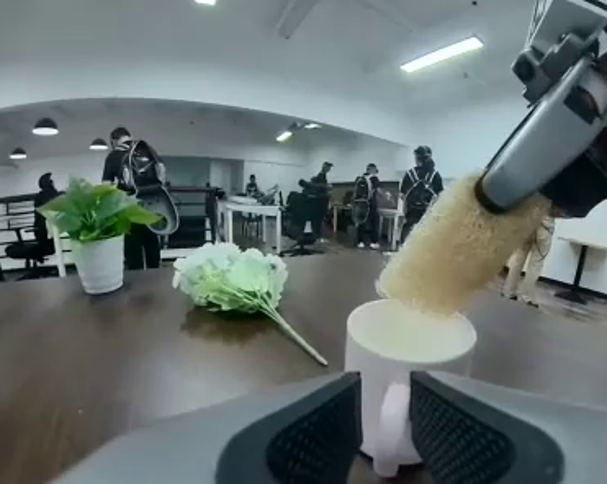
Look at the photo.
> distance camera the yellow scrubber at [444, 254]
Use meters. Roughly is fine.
0.12 meters, roughly.
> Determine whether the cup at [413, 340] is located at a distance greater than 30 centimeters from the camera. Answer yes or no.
No.
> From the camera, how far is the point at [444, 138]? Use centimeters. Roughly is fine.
Around 358 centimeters.
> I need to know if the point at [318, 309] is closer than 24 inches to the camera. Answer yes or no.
Yes.
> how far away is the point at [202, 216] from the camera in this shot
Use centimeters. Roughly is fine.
Approximately 382 centimeters.
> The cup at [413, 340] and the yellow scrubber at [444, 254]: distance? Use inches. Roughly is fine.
Around 2 inches, point to point.
